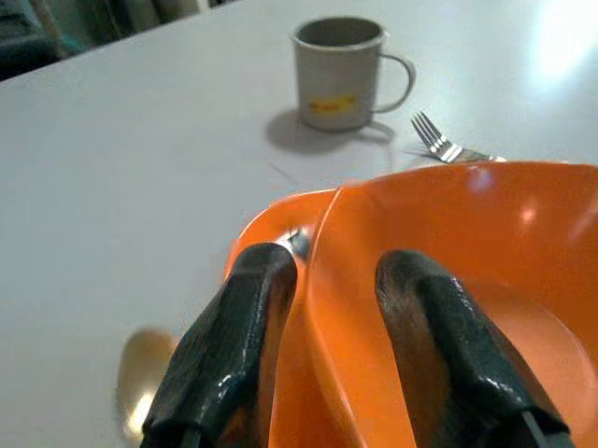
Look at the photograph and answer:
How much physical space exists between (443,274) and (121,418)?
0.657 feet

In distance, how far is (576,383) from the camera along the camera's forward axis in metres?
0.20

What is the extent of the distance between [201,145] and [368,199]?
226mm

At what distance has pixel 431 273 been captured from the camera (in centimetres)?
7.8

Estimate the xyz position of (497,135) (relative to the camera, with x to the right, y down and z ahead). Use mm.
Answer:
(178, -81, 351)

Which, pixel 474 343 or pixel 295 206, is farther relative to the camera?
pixel 295 206

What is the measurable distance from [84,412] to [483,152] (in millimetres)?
351

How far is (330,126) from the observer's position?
1.205 ft

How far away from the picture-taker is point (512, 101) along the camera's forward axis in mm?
390

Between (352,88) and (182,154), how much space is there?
0.17 meters

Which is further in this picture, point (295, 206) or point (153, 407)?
point (295, 206)

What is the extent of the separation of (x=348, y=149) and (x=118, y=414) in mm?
269

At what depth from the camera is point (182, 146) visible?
36.9cm

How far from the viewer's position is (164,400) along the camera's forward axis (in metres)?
0.06

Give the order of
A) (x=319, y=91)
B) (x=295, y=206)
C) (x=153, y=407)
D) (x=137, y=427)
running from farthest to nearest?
(x=319, y=91) → (x=295, y=206) → (x=137, y=427) → (x=153, y=407)

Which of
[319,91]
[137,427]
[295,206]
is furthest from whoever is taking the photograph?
[319,91]

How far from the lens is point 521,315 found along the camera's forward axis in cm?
22.0

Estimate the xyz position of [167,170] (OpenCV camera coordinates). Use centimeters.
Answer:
(-12.6, -4.8, 34.3)

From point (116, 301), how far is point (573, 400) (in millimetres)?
269

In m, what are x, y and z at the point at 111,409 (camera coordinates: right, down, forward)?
(-0.106, 0.102, 0.204)

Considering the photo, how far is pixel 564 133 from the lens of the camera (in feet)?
1.14

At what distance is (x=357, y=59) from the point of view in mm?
312

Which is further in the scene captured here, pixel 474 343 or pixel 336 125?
pixel 336 125
